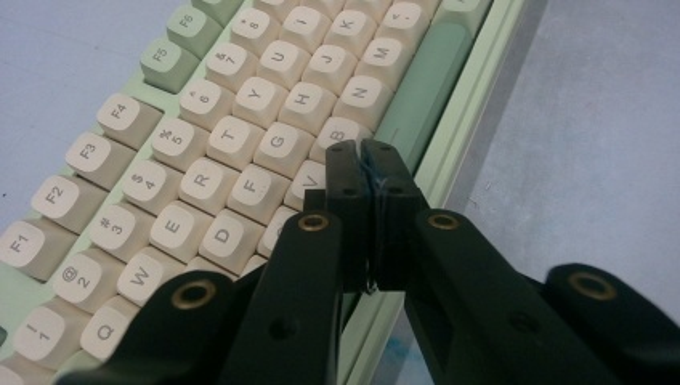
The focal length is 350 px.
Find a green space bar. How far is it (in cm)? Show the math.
Pixel: (406, 127)
Endpoints: (401, 82), (446, 104)
Size in the image = √((446 − 401)² + (104 − 82)²) = 50 px
Real size ≈ 1.8 cm
Depth = focal length × real size ÷ size in the image = 350 × 1.8 ÷ 50 = 12.6 cm
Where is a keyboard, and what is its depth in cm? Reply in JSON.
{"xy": [270, 79], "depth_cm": 13.7}
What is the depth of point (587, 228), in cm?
12.1
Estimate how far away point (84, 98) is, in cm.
19.9
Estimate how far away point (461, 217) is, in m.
0.080
